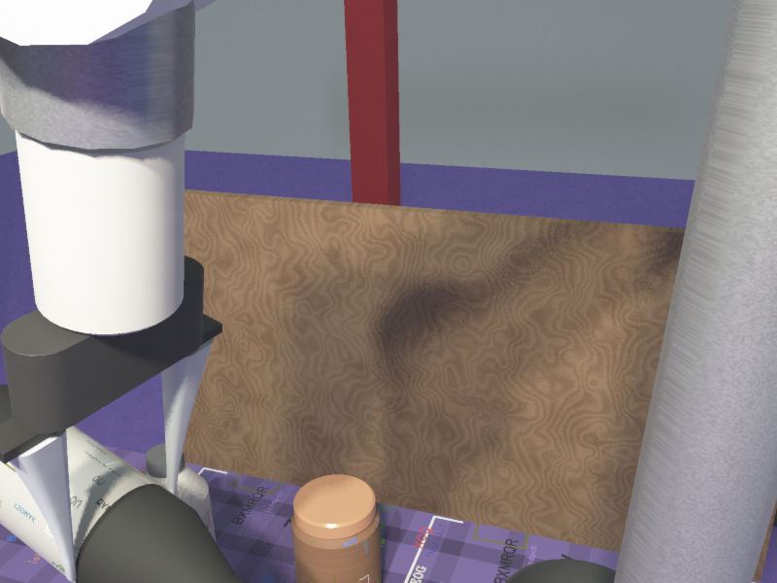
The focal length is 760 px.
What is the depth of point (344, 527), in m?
0.583
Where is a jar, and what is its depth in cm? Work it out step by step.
Location: (336, 531)
Opposite edges: (292, 530), (379, 527)
Size in the image = sqrt((379 - 292)^2 + (530 - 527)^2) = 87 px
Real size ≈ 6.9 cm
Distance from the camera = focal length * real size / size in the image = 760 * 6.9 / 87 = 60.3 cm
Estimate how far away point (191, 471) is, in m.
0.628
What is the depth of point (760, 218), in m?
0.290
